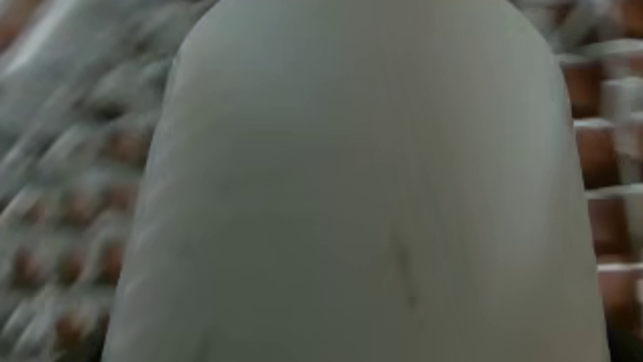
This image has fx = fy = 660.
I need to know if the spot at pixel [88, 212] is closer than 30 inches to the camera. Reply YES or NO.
YES.

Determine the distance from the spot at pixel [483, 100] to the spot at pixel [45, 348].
~17.5 inches.

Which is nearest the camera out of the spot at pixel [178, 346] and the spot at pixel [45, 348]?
The spot at pixel [178, 346].

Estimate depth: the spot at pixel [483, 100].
~3.3 inches.

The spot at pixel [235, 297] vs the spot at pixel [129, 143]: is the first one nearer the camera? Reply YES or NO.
YES.

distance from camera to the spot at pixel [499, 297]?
~2.9 inches.

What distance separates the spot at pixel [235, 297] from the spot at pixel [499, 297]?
~1.1 inches.

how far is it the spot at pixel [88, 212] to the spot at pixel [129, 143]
~2.2 inches.

